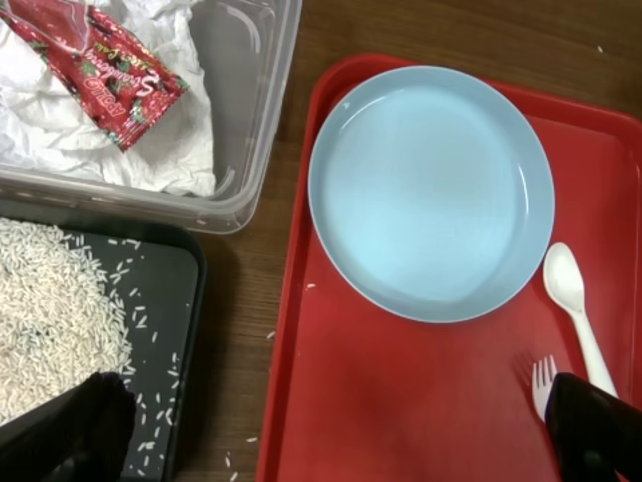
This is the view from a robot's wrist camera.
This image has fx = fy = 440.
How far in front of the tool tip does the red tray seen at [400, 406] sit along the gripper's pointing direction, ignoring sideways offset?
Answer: Roughly 6.0 in
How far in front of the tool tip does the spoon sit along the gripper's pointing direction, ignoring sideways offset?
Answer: Roughly 8.5 in
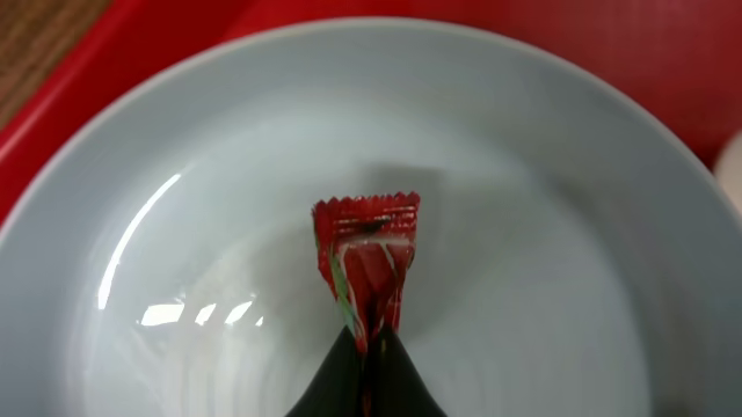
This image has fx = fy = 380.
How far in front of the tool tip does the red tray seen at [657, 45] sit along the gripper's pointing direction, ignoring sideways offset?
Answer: Roughly 1.2 in
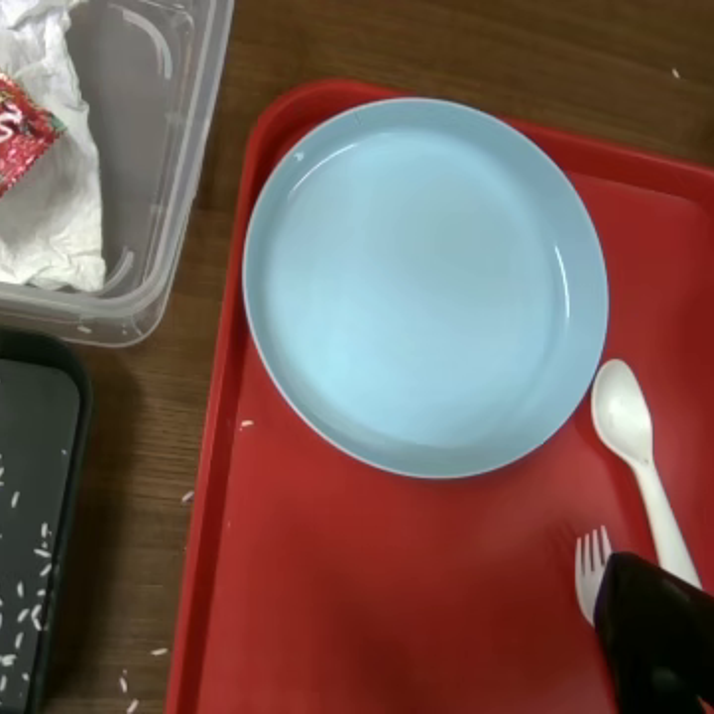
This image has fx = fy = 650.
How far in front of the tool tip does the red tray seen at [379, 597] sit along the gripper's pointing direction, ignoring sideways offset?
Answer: Roughly 6.0 in
